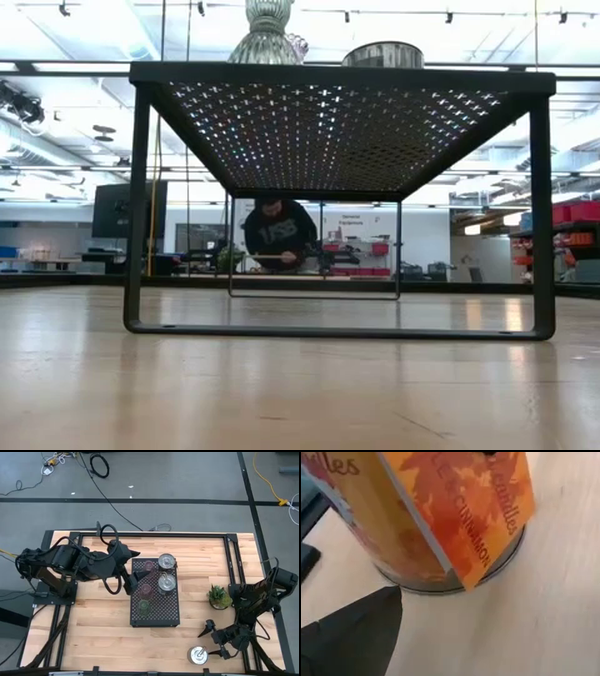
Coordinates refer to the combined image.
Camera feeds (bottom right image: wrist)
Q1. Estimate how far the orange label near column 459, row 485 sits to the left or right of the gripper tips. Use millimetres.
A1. 16 millimetres to the left.

